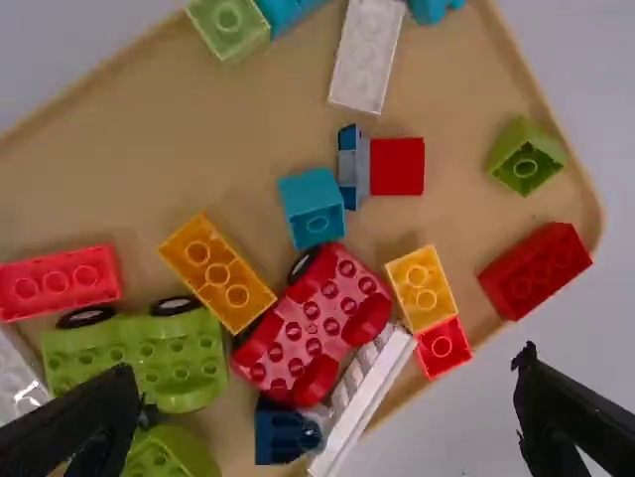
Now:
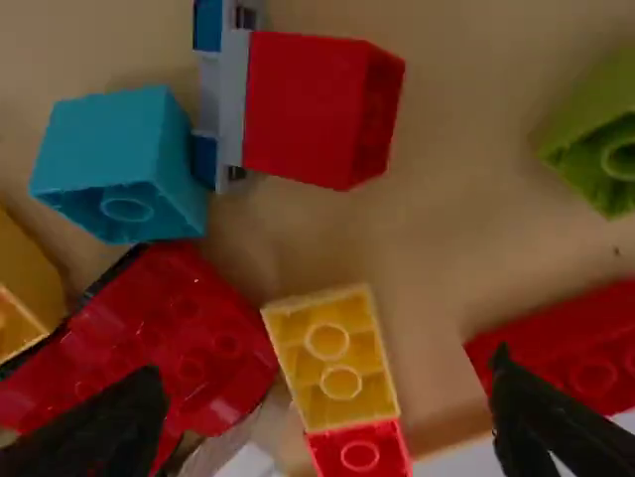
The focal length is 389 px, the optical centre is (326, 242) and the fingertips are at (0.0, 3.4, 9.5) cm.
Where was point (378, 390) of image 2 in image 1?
[444, 301]
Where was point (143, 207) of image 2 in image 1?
[325, 221]
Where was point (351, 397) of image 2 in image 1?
[432, 307]
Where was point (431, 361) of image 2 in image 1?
[461, 294]
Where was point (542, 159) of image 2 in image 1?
[490, 174]
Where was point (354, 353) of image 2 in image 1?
[430, 282]
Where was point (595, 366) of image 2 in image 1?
[541, 266]
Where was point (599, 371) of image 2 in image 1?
[543, 269]
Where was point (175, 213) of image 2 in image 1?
[340, 222]
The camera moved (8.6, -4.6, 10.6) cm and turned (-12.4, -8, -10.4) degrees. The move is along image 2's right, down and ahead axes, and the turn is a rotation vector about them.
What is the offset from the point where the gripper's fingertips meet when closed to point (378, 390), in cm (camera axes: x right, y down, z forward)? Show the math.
Match in image 1: (444, 301)
Lens distortion: small
Corrected for the turn = (444, 301) rotated by (12.4, 8, 10.4) degrees = (498, 244)
Disparity in y = 244 − 390 = -146 px
Pixels from centre = 244 − 242 = 2 px
Depth = (focal length × move down − pixels from centre × move ahead) ÷ disparity = (389 × (-4.6) − 2 × 10.6) ÷ (-146) = (-1789.4 − 21.2) ÷ (-146) = -1810.6 ÷ (-146) = 12.4 cm
Right of the camera = (x − centre x) × depth ÷ focal length = (378 − 326) × 12.4 ÷ 389 = 1.7 cm
Down from the camera = (y − centre y) × depth ÷ focal length = (390 − 242) × 12.4 ÷ 389 = 4.7 cm
From the fingertips = (right, down, depth) − fingertips = (1.7, 4.7, 12.4) − (0.0, 3.4, 9.5) = (1.7, 1.3, 2.9) cm
Would closing now pinch that exact spot? no
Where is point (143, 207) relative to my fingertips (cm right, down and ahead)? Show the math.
Match in image 1: (325, 221)
Lens distortion: small
Corrected for the turn = (325, 221) rotated by (12.4, 8, 10.4) degrees = (392, 139)
Disparity in x = 392 − 143 = 249 px
Pixels from centre = 392 − 326 = 66 px
Depth = (focal length × move right − pixels from centre × move ahead) ÷ disparity = (389 × 8.6 − 66 × 10.6) ÷ 249 = (3345.4 − 699.6) ÷ 249 = 2645.8 ÷ 249 = 10.6 cm
Right of the camera = (x − centre x) × depth ÷ focal length = (143 − 326) × 10.6 ÷ 389 = -5.0 cm
Down from the camera = (y − centre y) × depth ÷ focal length = (207 − 242) × 10.6 ÷ 389 = -1.0 cm
From the fingertips = (right, down, depth) − fingertips = (-5.0, -1.0, 10.6) − (0.0, 3.4, 9.5) = (-5.0, -4.4, 1.1) cm
Would closing now pinch that exact spot? no
